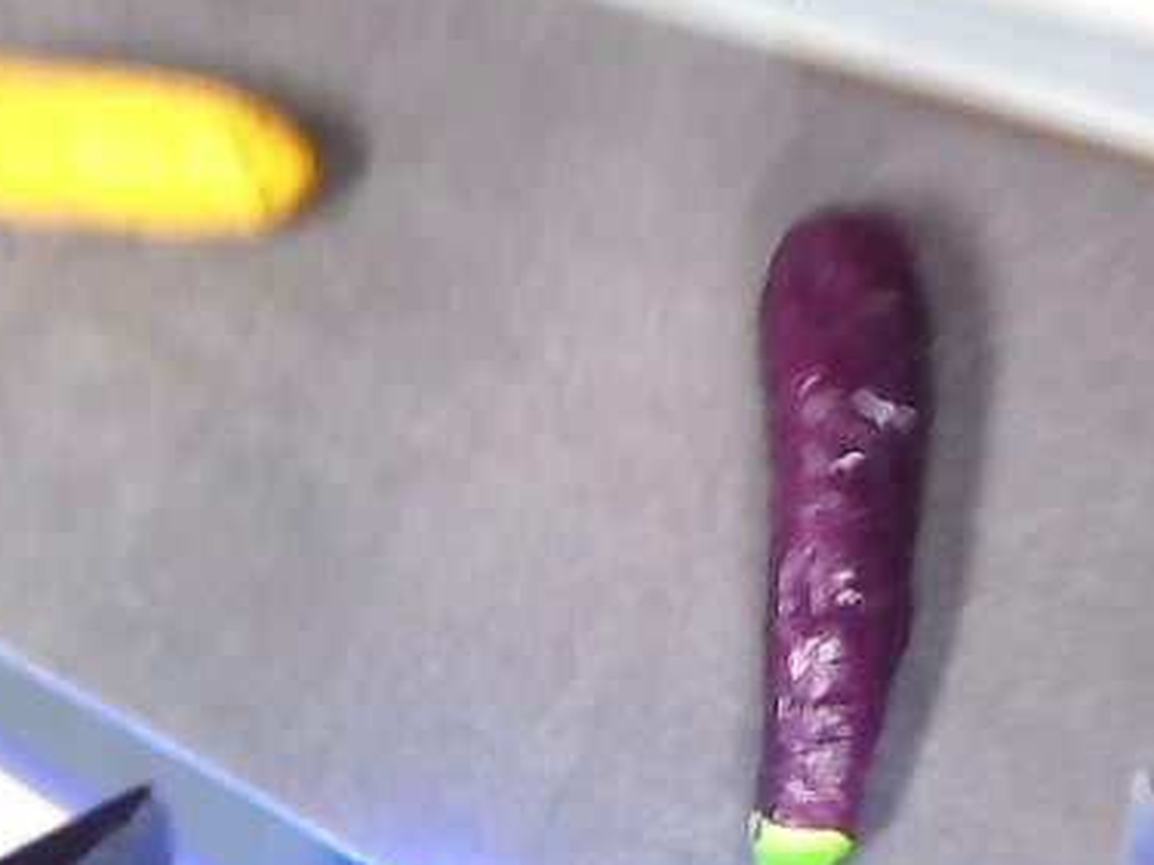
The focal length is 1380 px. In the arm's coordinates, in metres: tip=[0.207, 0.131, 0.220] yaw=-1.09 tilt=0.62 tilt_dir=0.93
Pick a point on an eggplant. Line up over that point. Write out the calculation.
Eggplant: at (844, 297)
Where the gripper would land: (914, 816)
Error right in the picture: about -0.009 m
Error up in the picture: about 0.115 m
Picture right, in the arm's axes = (cos(yaw), sin(yaw)) = (cos(-1.09), sin(-1.09)) = (0.462, -0.887)
Picture up, in the arm's axes = (-sin(yaw), cos(yaw)) = (0.887, 0.462)
Move = error right * picture right + error up * picture up = -0.009 * (0.462, -0.887) + 0.115 * (0.887, 0.462) = (0.098, 0.061) m
Goal = tip + move = (0.207, 0.131) + (0.098, 0.061) = (0.305, 0.192) m
Distance to move = sqrt(0.098^2 + 0.061^2) = 0.115 m
Already lined up (within 0.02 m)? 0.115 >= 0.02, so no
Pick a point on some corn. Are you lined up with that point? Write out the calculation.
Corn: at (23, 140)
Where the gripper would land: (914, 816)
Error right in the picture: about -0.236 m
Error up in the picture: about 0.179 m
Picture right, in the arm's axes = (cos(yaw), sin(yaw)) = (cos(-1.09), sin(-1.09)) = (0.462, -0.887)
Picture up, in the arm's axes = (-sin(yaw), cos(yaw)) = (0.887, 0.462)
Move = error right * picture right + error up * picture up = -0.236 * (0.462, -0.887) + 0.179 * (0.887, 0.462) = (0.050, 0.292) m
Goal = tip + move = (0.207, 0.131) + (0.050, 0.292) = (0.257, 0.423) m
Distance to move = sqrt(0.050^2 + 0.292^2) = 0.296 m
Lined up (within 0.02 m)? 0.296 >= 0.02, so no
